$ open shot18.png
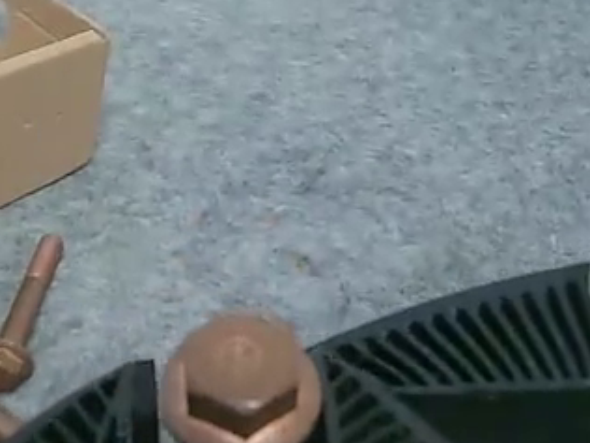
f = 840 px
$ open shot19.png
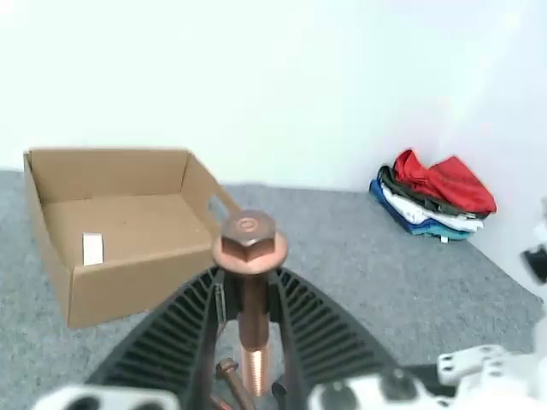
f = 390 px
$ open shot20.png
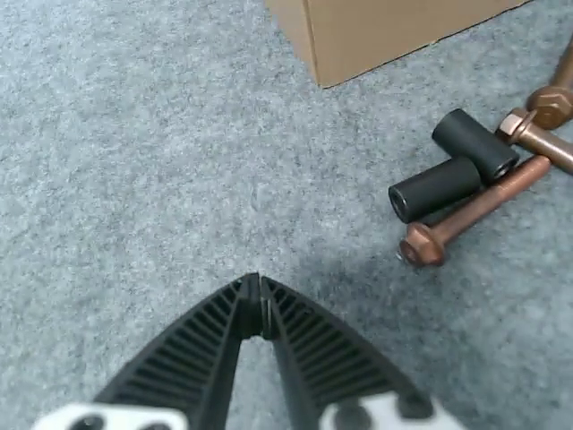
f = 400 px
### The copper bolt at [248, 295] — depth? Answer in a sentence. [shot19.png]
Looking through the camera, the copper bolt at [248, 295] is about 11.5 centimeters away.

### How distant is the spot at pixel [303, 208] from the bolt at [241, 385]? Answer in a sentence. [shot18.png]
The direct distance between the bolt at [241, 385] and the spot at pixel [303, 208] works out to 28.1 centimeters.

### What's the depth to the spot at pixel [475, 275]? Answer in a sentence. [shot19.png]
The spot at pixel [475, 275] has a depth from the camera of 64.3 centimeters.

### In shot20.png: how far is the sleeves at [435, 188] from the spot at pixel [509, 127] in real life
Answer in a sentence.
From the spot at pixel [509, 127] to the sleeves at [435, 188] it is 4.5 centimeters.

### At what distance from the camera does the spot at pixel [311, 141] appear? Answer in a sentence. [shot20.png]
From where the picture was taken, the spot at pixel [311, 141] is about 21.0 centimeters away.

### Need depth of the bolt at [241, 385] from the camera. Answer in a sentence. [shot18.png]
Relative to the camera, the bolt at [241, 385] sits at a depth of 11.0 centimeters.

